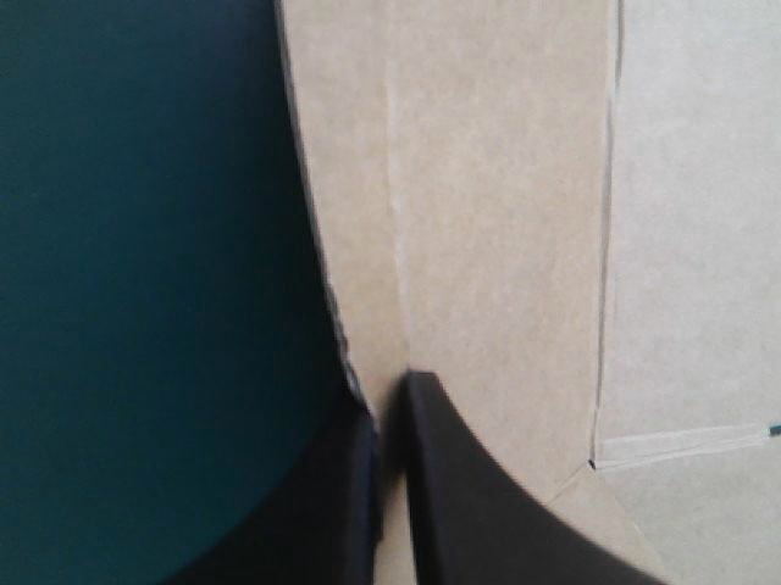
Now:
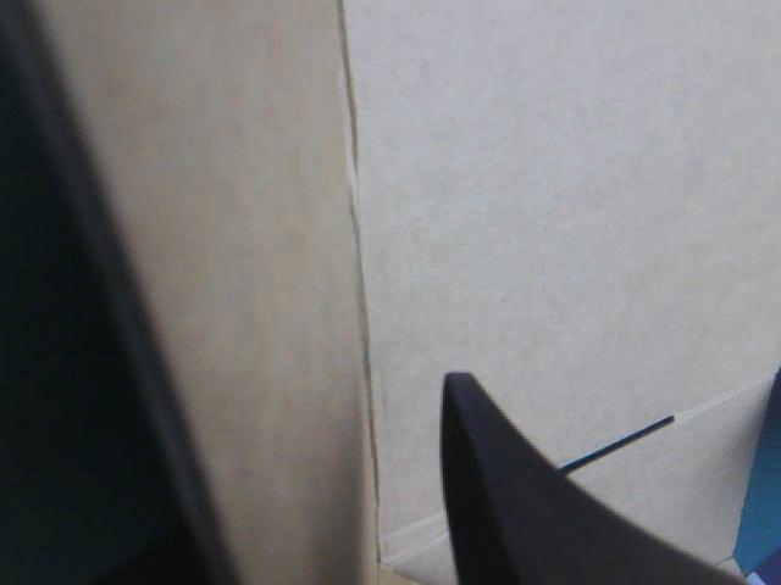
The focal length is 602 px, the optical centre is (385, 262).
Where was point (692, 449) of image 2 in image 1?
out of view
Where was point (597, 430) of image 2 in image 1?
out of view
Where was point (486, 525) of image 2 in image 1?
on the gripper
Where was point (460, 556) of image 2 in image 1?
on the gripper
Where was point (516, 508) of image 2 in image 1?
on the gripper
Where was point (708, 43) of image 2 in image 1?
out of view
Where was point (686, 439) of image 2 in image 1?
out of view
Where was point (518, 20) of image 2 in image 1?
out of view
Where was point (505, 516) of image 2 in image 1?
on the gripper
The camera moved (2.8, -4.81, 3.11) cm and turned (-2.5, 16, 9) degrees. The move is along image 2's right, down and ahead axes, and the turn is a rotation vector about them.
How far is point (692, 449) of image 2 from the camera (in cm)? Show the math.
Same point in image 1: out of view, so can't triangulate
Estimated depth ≈ 24.3 cm
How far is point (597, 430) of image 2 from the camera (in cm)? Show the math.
Same point in image 1: out of view, so can't triangulate
Estimated depth ≈ 20.9 cm
